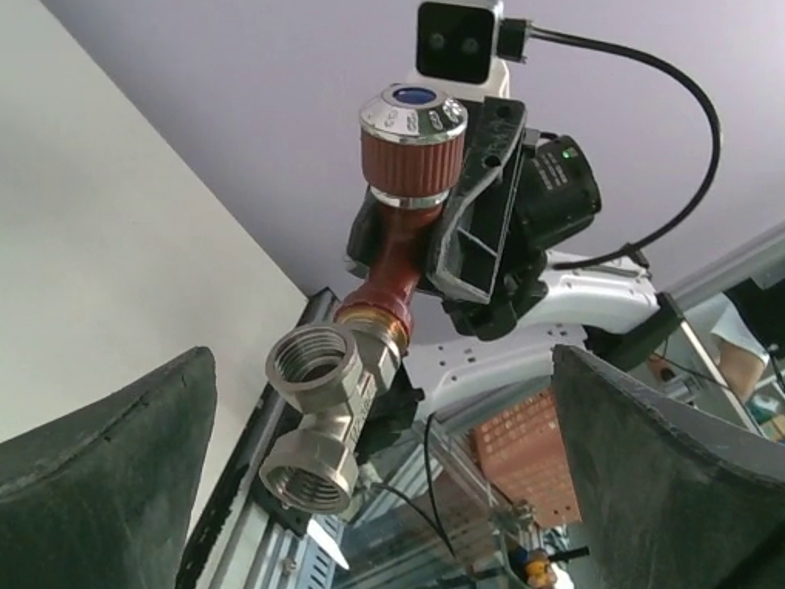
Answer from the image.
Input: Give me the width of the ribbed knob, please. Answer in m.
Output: 0.036
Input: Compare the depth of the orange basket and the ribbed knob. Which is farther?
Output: orange basket
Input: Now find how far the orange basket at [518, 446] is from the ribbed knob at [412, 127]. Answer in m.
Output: 0.848
